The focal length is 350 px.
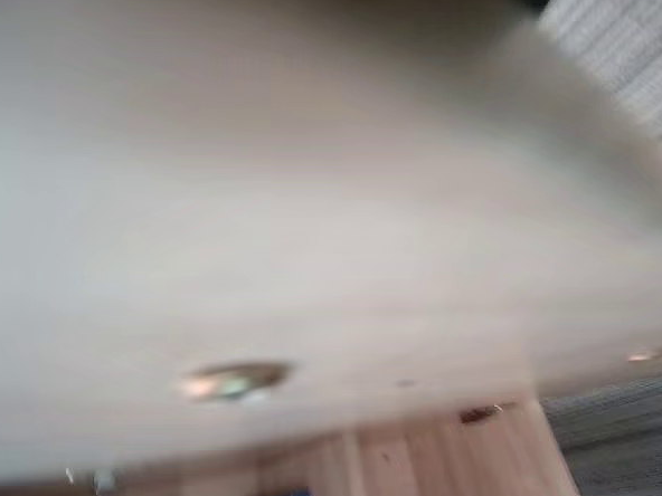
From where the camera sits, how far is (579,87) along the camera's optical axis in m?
0.07

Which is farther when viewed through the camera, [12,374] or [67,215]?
[12,374]

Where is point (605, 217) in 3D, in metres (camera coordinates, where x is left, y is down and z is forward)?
(-0.080, -0.009, 0.107)

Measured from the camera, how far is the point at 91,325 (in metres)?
0.10

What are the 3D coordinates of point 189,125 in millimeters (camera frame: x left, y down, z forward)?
(22, -19, 58)

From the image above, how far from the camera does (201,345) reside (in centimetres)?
12.6

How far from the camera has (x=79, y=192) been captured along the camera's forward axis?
0.06m

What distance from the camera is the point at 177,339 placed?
0.12 meters

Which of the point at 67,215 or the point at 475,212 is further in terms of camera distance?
the point at 475,212

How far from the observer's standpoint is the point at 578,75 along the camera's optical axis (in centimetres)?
7.5

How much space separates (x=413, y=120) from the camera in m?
0.07

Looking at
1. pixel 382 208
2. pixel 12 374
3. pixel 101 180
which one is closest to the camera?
pixel 101 180

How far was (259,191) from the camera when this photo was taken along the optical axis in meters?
0.07

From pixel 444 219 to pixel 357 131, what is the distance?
1.49 inches

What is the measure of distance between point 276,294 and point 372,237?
0.115 ft

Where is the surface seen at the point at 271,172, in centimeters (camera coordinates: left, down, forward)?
(1.1, -1.4, 6.8)

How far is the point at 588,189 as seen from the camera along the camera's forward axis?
0.306ft

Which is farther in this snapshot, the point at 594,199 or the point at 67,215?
the point at 594,199

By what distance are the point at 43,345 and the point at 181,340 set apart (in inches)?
1.53

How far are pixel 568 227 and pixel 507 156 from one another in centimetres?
4.5

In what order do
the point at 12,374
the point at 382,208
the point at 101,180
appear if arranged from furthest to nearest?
the point at 12,374
the point at 382,208
the point at 101,180

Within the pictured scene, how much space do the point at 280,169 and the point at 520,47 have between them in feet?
0.15

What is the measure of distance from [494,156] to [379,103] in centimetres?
3.1
